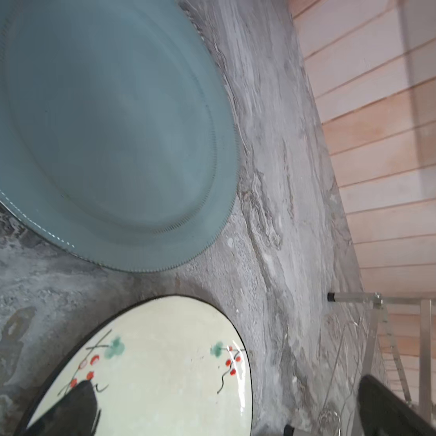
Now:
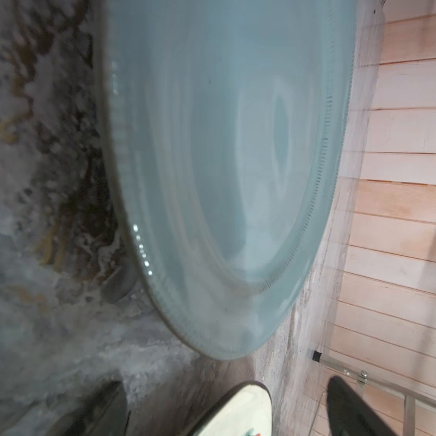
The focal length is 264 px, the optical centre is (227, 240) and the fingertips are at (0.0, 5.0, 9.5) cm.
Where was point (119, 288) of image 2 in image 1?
[33, 239]
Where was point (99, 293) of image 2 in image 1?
[19, 242]
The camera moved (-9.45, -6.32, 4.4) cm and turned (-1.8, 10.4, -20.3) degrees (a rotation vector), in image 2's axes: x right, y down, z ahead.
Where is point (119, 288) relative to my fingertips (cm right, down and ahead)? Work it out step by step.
Match in image 1: (33, 239)
Lens distortion: small
Corrected for the turn = (33, 239) rotated by (1.8, -10.4, 20.3) degrees = (-36, 141)
Shift in x = -36 − 119 = -155 px
Pixels from centre = -36 − 227 = -263 px
Depth = (focal length × move right − pixels from centre × move ahead) / shift = (264 × (-9.45) − (-263) × 4.4) / (-155) = (-2494.8 − (-1157.2)) / (-155) = -1337.6 / (-155) = 8.6 cm
Right of the camera = (x − centre x) × depth / focal length = (119 − 227) × 8.6 / 264 = -3.5 cm
Down from the camera = (y − centre y) × depth / focal length = (288 − 240) × 8.6 / 264 = 1.6 cm
Offset = (right, down, depth) − fingertips = (-3.5, 1.6, 8.6) − (0.0, 5.0, 9.5) = (-3.5, -3.4, -0.9) cm
Between the fingers? no
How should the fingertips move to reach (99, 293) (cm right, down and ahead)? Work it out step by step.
Match in image 1: (19, 242)
Lens distortion: small
Corrected for the turn = (19, 242) rotated by (1.8, -10.4, 20.3) degrees = (-56, 138)
Shift in x = -56 − 99 = -155 px
Pixels from centre = -56 − 227 = -283 px
Depth = (focal length × move right − pixels from centre × move ahead) / shift = (264 × (-9.45) − (-283) × 4.4) / (-155) = (-2494.8 − (-1245.2)) / (-155) = -1249.6 / (-155) = 8.1 cm
Right of the camera = (x − centre x) × depth / focal length = (99 − 227) × 8.1 / 264 = -3.9 cm
Down from the camera = (y − centre y) × depth / focal length = (293 − 240) × 8.1 / 264 = 1.6 cm
Offset = (right, down, depth) − fingertips = (-3.9, 1.6, 8.1) − (0.0, 5.0, 9.5) = (-3.9, -3.4, -1.4) cm
Between the fingers? no
